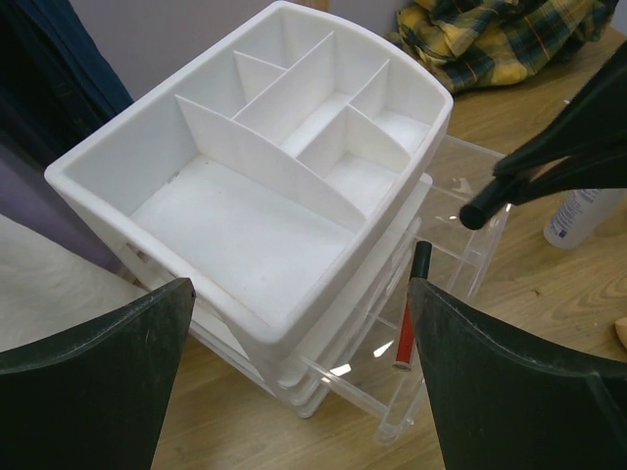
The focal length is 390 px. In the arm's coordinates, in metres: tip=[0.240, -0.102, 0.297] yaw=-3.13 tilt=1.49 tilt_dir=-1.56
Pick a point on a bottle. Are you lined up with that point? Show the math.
Bottle: at (584, 208)
Spot straight below the gripper: (316, 366)
Error right in the picture: about 0.286 m
Error up in the picture: about 0.195 m
Picture right, in the arm's axes = (cos(yaw), sin(yaw)) = (cos(-3.13), sin(-3.13)) = (-1.000, -0.012)
Picture up, in the arm's axes = (-sin(yaw), cos(yaw)) = (0.012, -1.000)
Move = error right * picture right + error up * picture up = 0.286 * (-1.000, -0.012) + 0.195 * (0.012, -1.000) = (-0.284, -0.198) m
Goal = tip + move = (0.240, -0.102) + (-0.284, -0.198) = (-0.044, -0.300) m
Length of the move = sqrt((-0.284)^2 + (-0.198)^2) = 0.346 m
Lined up (within 0.02 m)? 0.346 >= 0.02, so no
